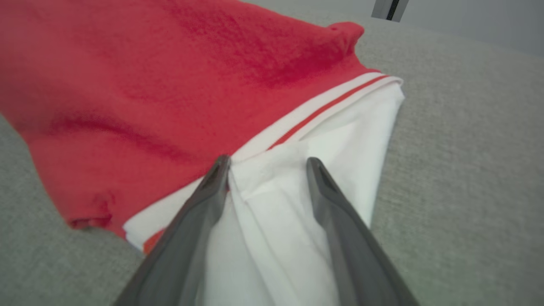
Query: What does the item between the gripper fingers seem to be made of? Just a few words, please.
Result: Soft fabric
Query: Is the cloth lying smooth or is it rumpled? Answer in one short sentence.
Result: The cloth is rumpled, with creases and folds near the gripper.
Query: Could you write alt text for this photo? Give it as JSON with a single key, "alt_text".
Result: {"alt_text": "Two dark gripper fingers at a piece of red and white fabric lying on a grey surface."}
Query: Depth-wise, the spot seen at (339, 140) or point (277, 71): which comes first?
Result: spot seen at (339, 140)
